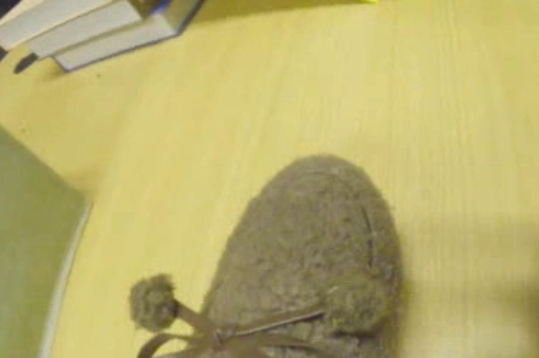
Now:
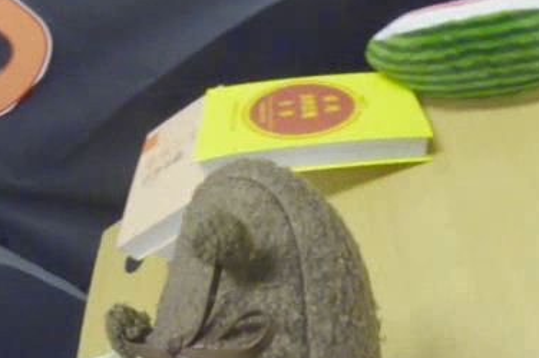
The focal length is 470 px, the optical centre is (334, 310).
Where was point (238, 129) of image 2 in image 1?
out of view
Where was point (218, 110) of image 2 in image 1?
out of view
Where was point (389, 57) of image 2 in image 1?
out of view
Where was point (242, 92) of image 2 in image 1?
out of view
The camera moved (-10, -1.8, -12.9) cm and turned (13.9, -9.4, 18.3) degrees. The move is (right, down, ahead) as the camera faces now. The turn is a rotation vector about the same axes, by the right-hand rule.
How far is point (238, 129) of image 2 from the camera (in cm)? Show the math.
Same point in image 1: out of view, so can't triangulate
Estimated depth ~ 49.4 cm
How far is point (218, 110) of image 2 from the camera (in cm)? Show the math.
Same point in image 1: out of view, so can't triangulate
Estimated depth ~ 52.2 cm
